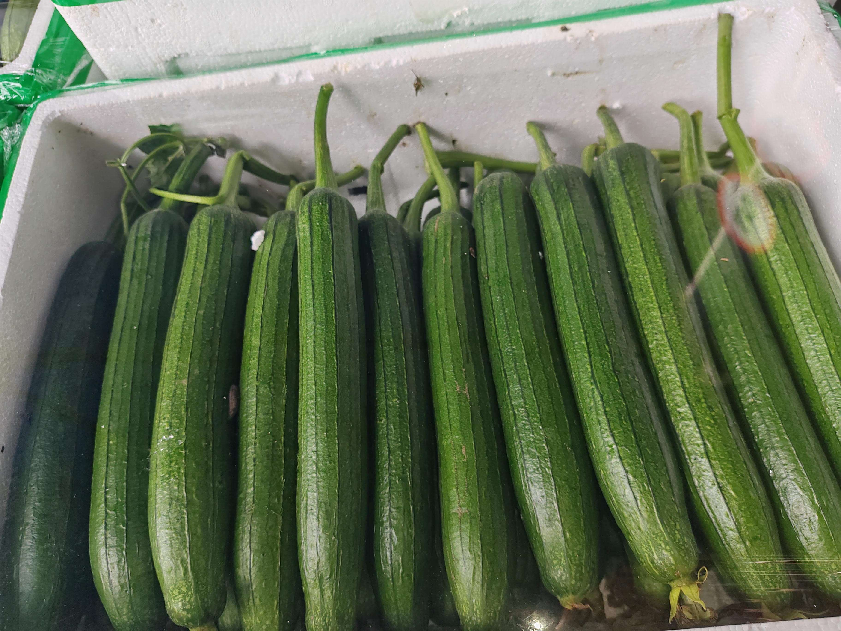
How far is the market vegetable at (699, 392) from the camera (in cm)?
45.3
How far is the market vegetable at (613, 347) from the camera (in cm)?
45.6
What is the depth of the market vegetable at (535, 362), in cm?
45.4
